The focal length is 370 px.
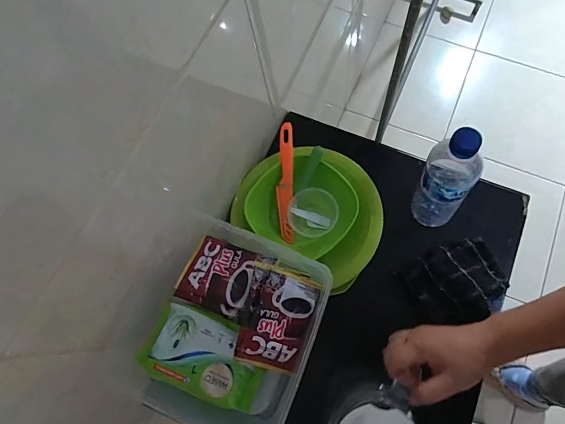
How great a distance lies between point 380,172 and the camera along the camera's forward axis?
2.113ft

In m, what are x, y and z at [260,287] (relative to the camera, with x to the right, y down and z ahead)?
(-0.023, 0.083, 0.405)

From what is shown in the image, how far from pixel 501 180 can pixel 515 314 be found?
0.89 m

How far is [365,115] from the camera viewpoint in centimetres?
119.0

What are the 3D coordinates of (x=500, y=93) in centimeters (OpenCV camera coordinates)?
(73.9, -40.2, 118.4)

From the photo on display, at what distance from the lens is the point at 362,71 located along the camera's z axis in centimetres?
118.1

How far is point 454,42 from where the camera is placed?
1.25 metres

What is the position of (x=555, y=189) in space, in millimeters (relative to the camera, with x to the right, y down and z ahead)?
(808, -68, 1022)

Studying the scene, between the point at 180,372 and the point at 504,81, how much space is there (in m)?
1.30

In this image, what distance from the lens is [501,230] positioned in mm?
569

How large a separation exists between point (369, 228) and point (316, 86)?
754 millimetres

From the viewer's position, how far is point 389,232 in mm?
657

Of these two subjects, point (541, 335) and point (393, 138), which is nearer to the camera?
point (541, 335)

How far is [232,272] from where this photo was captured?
439 millimetres

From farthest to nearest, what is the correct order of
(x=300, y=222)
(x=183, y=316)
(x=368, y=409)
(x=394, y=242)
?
(x=394, y=242)
(x=300, y=222)
(x=183, y=316)
(x=368, y=409)

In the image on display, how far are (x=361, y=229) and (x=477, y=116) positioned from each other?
0.94 meters

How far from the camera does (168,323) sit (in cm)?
42.7

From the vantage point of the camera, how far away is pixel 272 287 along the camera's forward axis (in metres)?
0.40

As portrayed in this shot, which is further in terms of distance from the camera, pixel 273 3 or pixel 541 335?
pixel 273 3

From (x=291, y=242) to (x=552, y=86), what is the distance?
114.2 centimetres

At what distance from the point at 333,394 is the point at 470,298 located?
0.24m

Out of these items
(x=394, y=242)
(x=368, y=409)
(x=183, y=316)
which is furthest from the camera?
(x=394, y=242)

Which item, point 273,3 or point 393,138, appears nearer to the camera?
point 393,138
